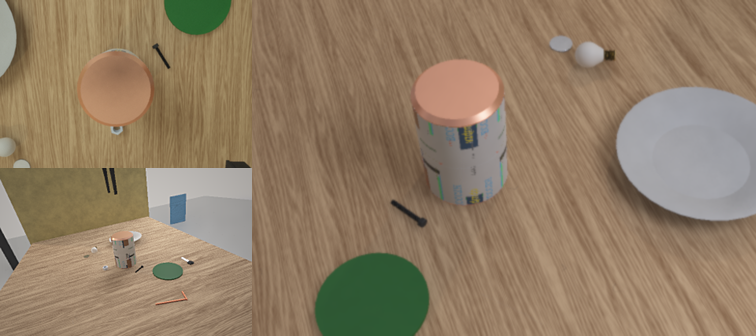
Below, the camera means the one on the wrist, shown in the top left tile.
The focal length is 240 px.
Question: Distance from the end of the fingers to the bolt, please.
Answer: 24.1 cm

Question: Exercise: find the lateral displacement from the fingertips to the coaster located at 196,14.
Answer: 10.3 cm right

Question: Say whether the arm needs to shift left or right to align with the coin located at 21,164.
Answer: Left

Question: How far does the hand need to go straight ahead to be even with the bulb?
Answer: 20.8 cm

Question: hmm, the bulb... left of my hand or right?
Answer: Left

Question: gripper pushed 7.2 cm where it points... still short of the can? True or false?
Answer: True

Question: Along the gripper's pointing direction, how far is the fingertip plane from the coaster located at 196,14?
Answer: 23.6 cm

